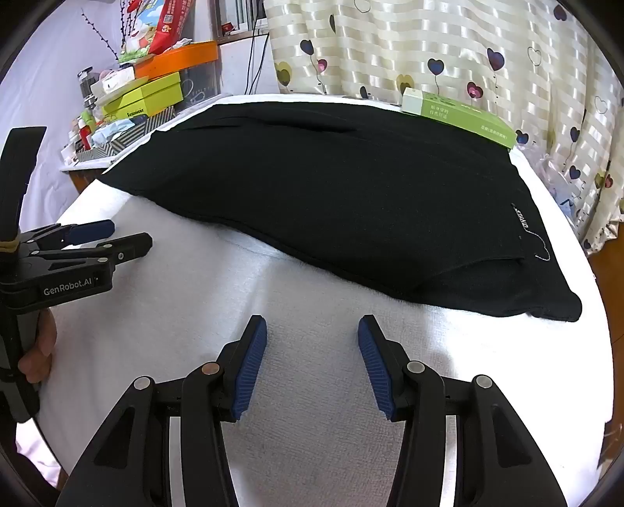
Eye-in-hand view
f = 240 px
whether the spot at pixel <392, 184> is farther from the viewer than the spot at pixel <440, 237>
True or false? True.
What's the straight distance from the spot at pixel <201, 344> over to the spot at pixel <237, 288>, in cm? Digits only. 4.1
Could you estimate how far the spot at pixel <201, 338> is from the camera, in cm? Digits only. 12.1
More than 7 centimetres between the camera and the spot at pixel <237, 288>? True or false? True.
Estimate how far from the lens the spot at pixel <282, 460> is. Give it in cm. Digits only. 8.2
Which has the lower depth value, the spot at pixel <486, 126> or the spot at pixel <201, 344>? spot at pixel <201, 344>
